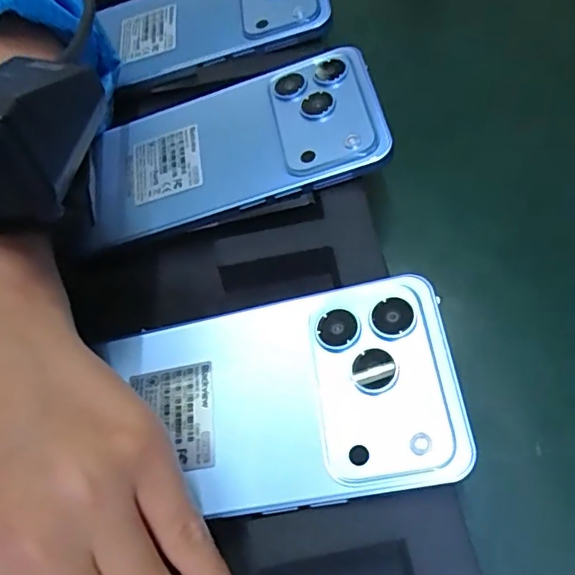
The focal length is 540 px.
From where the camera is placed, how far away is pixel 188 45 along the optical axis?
0.305 metres

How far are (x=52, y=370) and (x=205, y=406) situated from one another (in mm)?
63

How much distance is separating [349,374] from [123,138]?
179 millimetres

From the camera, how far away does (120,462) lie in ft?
0.469

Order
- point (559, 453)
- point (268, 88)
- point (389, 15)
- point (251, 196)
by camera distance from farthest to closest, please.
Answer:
point (389, 15) → point (268, 88) → point (251, 196) → point (559, 453)

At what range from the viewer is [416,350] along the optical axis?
188 mm

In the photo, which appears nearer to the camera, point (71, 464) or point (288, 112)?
point (71, 464)

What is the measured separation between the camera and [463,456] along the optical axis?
0.167 meters

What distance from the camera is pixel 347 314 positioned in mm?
198

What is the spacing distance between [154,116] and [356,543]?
22.7 centimetres

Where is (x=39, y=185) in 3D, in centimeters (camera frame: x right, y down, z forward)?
(-6.9, -2.8, 15.1)

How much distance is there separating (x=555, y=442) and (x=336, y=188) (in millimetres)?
139

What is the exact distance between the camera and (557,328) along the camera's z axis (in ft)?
0.772

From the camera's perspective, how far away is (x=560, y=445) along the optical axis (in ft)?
0.689

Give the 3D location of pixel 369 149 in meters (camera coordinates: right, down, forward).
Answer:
(0.036, -0.061, 0.237)

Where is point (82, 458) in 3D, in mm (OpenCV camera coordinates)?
(-53, 44, 139)

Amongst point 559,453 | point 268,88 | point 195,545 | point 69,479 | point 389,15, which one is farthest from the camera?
point 389,15

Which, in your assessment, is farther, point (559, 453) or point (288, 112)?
point (288, 112)

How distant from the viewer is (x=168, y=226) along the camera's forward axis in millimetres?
250

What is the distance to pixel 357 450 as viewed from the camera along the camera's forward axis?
17.6 centimetres

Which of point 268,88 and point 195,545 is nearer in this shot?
point 195,545

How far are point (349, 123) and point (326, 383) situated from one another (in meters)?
0.123

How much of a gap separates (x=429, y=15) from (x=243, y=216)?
39.3 cm
